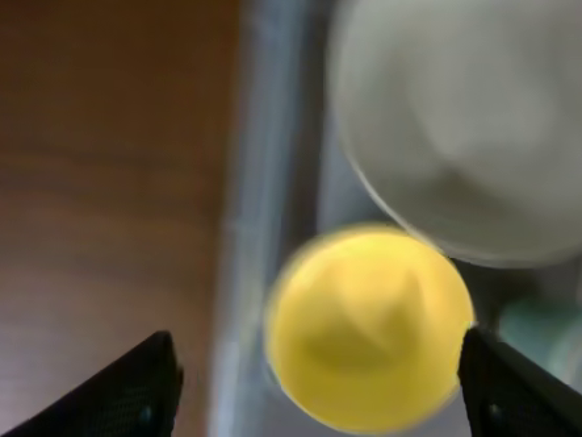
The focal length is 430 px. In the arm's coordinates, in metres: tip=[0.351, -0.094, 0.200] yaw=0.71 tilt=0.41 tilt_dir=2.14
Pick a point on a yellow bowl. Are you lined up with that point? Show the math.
Yellow bowl: pixel (371, 316)
Spot straight below the gripper: (307, 249)
Gap right in the image ≈ 0.044 m
Gap up in the image ≈ -0.053 m
Image right, in the arm's axes = (cos(yaw), sin(yaw)) = (cos(0.71), sin(0.71)) = (0.758, 0.652)
Image up, in the arm's axes = (-sin(yaw), cos(yaw)) = (-0.652, 0.758)
Move = gap right × image right + gap up × image up = 0.044 × (0.758, 0.652) + (-0.053) × (-0.652, 0.758) = (0.068, -0.011) m
Goal = tip + move = (0.351, -0.094) + (0.068, -0.011) = (0.419, -0.105) m
Length of the move = √(0.068² + (-0.011)²) = 0.069 m
Lined up (within 0.02 m)? 0.069 ≥ 0.02, so no
